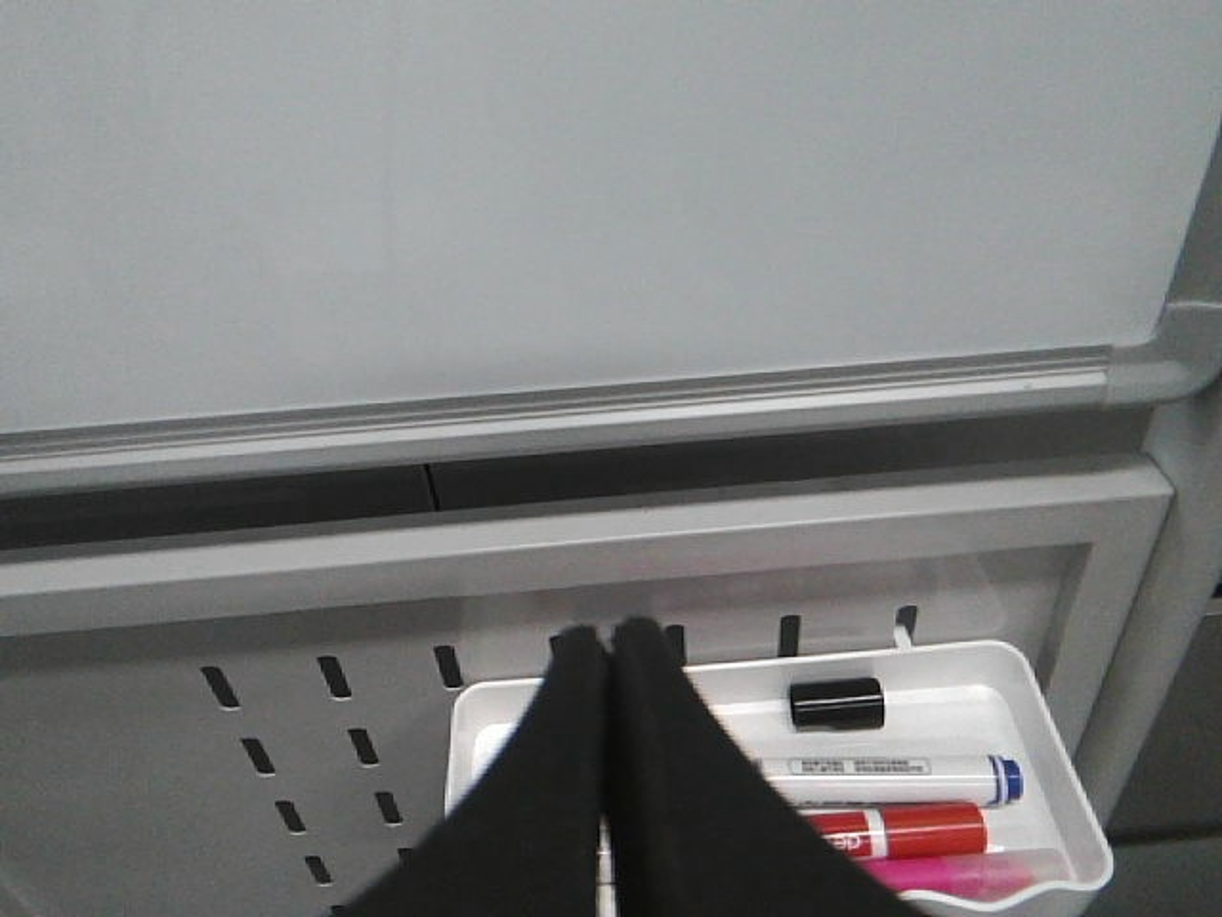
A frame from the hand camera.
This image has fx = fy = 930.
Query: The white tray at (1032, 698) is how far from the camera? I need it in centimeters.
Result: ~36.2 centimeters
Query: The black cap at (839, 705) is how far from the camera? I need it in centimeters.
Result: ~36.2 centimeters
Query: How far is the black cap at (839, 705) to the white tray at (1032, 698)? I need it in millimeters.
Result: ~74 millimeters
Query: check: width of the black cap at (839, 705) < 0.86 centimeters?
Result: nope
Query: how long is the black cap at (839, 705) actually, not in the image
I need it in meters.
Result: ~0.037 meters
